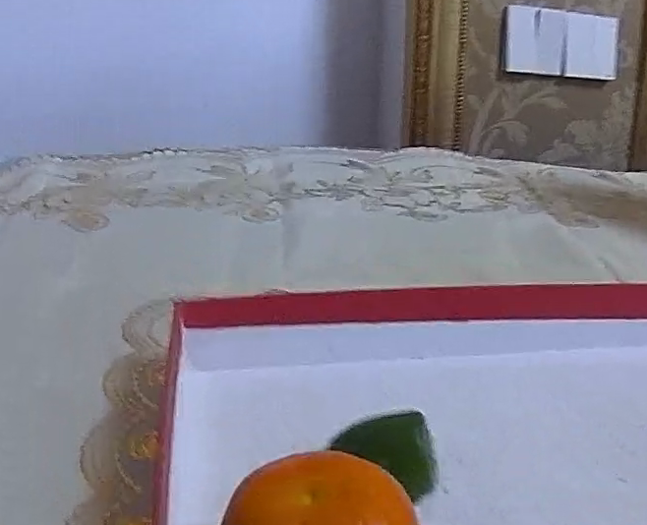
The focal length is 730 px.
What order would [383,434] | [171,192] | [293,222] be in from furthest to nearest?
[171,192], [293,222], [383,434]

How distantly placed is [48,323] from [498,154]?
716mm

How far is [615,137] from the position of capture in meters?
0.983

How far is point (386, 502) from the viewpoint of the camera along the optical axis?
13.5 cm

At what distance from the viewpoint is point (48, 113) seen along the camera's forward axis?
2.875ft

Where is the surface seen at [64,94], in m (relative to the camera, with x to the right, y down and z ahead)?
(-0.323, -0.219, 0.875)

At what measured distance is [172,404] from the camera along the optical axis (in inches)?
10.05

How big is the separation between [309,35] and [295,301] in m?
0.682

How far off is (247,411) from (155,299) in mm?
124

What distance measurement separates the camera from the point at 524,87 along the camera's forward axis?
927mm

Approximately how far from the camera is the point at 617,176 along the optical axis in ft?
2.176

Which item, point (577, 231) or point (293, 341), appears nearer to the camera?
point (293, 341)

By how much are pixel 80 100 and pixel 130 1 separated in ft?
0.459

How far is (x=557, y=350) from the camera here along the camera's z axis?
341 mm

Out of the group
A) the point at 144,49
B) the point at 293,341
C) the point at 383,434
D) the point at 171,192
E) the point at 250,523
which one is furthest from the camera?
the point at 144,49

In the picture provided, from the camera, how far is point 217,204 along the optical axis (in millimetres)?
530

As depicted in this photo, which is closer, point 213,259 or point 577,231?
point 213,259

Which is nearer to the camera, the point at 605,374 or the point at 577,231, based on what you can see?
the point at 605,374

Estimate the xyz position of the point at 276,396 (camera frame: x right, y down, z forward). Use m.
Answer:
(-0.020, 0.056, 0.305)

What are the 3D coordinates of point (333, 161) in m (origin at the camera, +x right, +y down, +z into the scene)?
(0.009, -0.089, 0.644)

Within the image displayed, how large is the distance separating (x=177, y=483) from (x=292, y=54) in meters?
0.766

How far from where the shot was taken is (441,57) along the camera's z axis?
875 millimetres

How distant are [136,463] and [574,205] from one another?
0.425 meters
